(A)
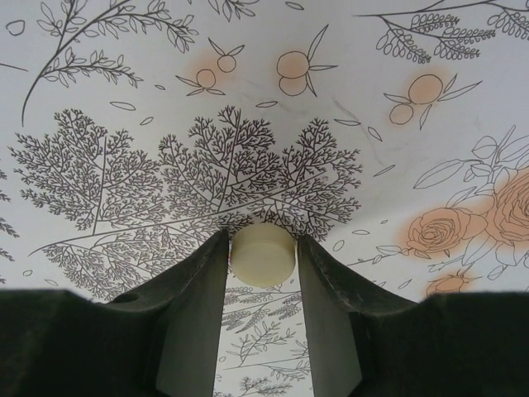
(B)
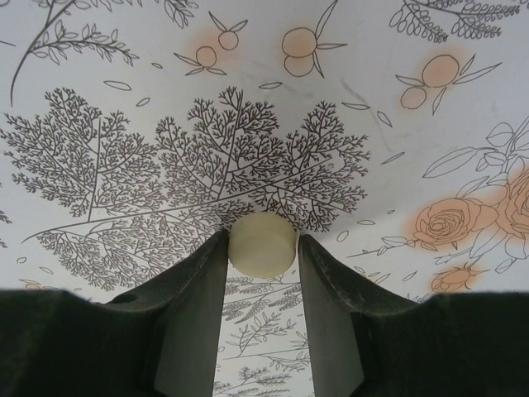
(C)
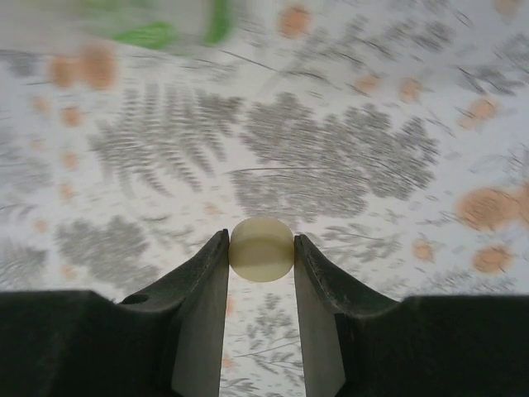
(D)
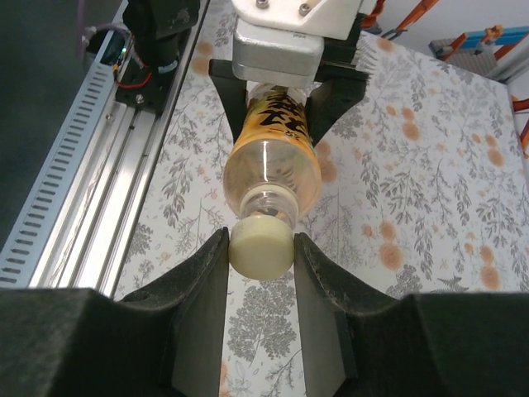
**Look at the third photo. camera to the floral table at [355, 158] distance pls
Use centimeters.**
24.0

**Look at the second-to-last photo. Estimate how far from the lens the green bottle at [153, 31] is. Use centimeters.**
16.9

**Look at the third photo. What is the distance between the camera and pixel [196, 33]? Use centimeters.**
24.9

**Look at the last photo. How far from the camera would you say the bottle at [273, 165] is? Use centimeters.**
17.6

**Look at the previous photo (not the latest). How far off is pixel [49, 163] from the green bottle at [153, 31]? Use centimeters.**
23.1

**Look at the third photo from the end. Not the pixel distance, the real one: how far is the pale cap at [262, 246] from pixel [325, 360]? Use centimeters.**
6.1

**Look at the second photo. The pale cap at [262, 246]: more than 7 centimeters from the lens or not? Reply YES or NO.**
YES.

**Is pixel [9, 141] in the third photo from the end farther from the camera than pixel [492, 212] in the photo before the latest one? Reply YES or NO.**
NO.

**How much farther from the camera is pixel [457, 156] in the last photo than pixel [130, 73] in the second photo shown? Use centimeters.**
52.8

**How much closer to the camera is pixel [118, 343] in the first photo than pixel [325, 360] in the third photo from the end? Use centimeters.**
3.8

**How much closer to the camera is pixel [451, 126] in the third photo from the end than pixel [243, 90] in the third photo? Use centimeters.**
13.3

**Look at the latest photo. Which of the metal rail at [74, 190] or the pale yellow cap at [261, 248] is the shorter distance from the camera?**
pale yellow cap

